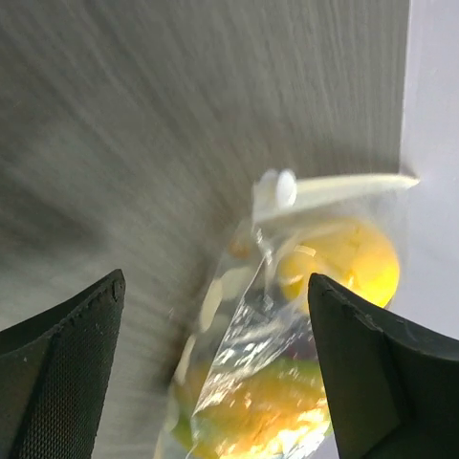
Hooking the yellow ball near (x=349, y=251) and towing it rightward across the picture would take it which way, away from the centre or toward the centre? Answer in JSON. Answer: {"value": "away from the centre"}
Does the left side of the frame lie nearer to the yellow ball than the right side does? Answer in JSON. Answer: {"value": "no"}
